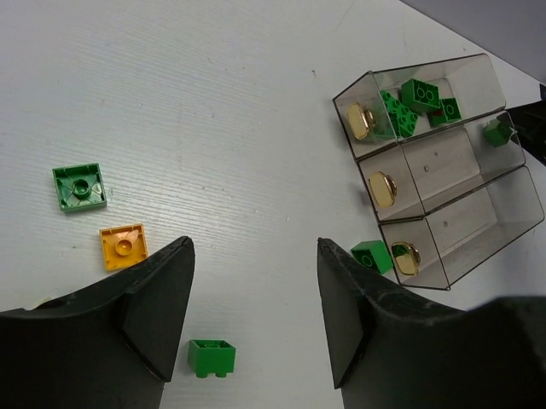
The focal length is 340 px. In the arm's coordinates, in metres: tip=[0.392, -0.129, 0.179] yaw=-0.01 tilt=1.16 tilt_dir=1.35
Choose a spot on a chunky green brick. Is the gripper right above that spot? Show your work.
Chunky green brick: pixel (372, 255)
Where the gripper would land: (177, 264)
Gap right in the image ≈ 0.190 m
Gap up in the image ≈ 0.014 m
Image right, in the arm's axes = (cos(yaw), sin(yaw)) = (cos(-0.01), sin(-0.01)) = (1.000, -0.010)
Image up, in the arm's axes = (-sin(yaw), cos(yaw)) = (0.010, 1.000)
Move = gap right · image right + gap up · image up = 0.190 · (1.000, -0.010) + 0.014 · (0.010, 1.000) = (0.190, 0.012) m
Goal = tip + move = (0.392, -0.129) + (0.190, 0.012) = (0.582, -0.117) m
Distance to move = √(0.190² + 0.012²) = 0.190 m
Lined up (within 0.02 m)? 0.190 ≥ 0.02, so no
